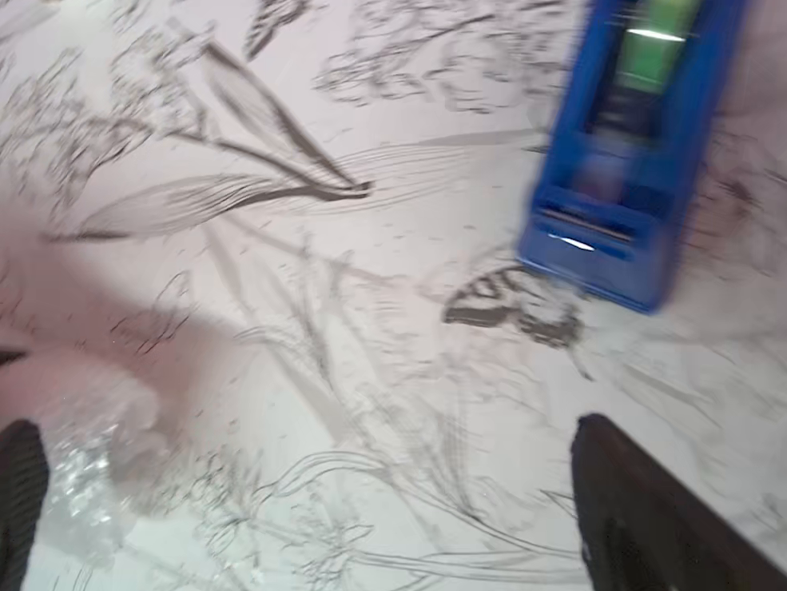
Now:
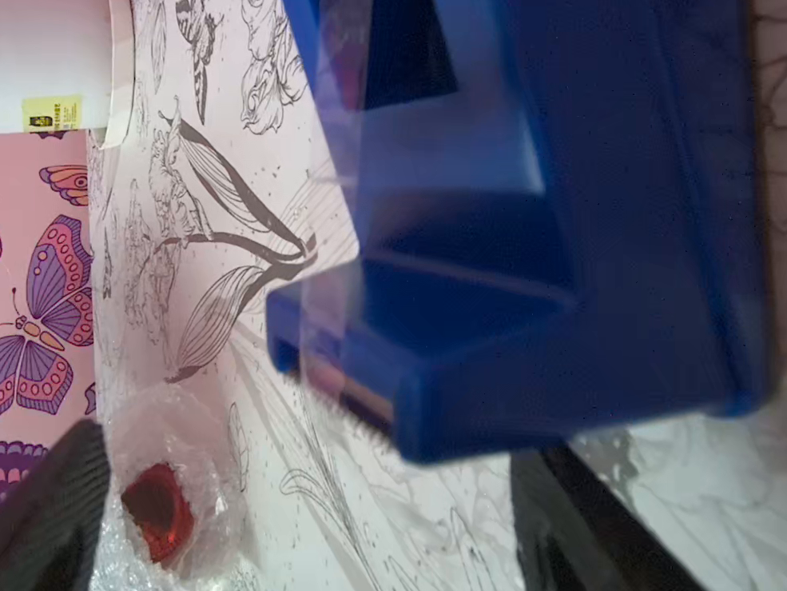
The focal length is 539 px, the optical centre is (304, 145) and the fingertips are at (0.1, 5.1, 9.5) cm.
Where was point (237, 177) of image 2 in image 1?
[287, 114]
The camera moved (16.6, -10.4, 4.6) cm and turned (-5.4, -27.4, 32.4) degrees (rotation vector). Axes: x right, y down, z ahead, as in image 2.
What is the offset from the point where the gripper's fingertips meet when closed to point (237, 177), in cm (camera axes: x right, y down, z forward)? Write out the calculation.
In image 1: (287, 114)
Lens distortion: small
Without the rotation = (287, 114) rotated by (5.4, 27.4, -32.4) degrees = (516, -3)
Shift in x = 516 − 237 = 279 px
Pixels from centre = 516 − 304 = 212 px
Depth = (focal length × move right − pixels from centre × move ahead) ÷ shift = (539 × 16.6 − 212 × 4.6) ÷ 279 = (8947.4 − 975.2) ÷ 279 = 7972.2 ÷ 279 = 28.6 cm
Right of the camera = (x − centre x) × depth ÷ focal length = (237 − 304) × 28.6 ÷ 539 = -3.6 cm
Down from the camera = (y − centre y) × depth ÷ focal length = (177 − 145) × 28.6 ÷ 539 = 1.7 cm
From the fingertips = (right, down, depth) − fingertips = (-3.6, 1.7, 28.6) − (0.1, 5.1, 9.5) = (-3.7, -3.4, 19.1) cm
Between the fingers? no
